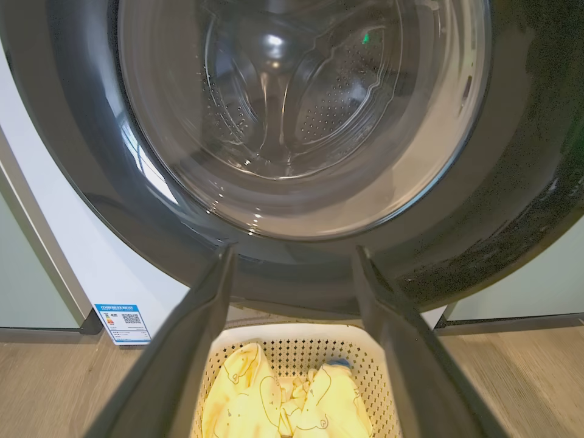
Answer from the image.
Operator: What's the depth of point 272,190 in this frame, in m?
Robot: 0.371 m
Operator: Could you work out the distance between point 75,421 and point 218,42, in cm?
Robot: 60.0 cm
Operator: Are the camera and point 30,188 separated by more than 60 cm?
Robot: no
